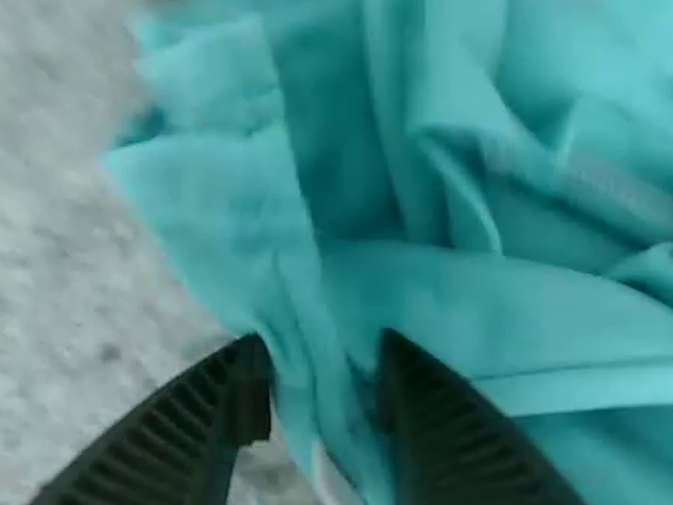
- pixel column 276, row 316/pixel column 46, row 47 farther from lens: pixel column 46, row 47
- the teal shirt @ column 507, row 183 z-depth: 149 millimetres
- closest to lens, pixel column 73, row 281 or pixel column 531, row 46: pixel column 531, row 46
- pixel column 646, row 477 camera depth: 131 millimetres
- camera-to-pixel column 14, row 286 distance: 177 millimetres
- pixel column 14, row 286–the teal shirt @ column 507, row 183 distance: 127 millimetres
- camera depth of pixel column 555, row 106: 151 millimetres
